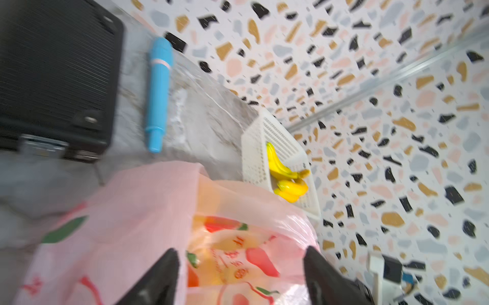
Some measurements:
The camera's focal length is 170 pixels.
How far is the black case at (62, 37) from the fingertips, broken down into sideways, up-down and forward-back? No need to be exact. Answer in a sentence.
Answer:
The fingertips need to go 0.20 metres left, 0.12 metres up and 0.16 metres forward.
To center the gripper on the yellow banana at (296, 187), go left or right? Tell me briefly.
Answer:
From what I can see, right.
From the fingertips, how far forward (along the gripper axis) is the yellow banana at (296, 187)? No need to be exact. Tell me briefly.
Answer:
0.35 metres ahead.
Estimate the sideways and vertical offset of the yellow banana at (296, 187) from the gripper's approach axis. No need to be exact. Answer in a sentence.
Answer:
The alignment correction needed for the yellow banana at (296, 187) in gripper coordinates is 0.16 metres right and 0.21 metres down.
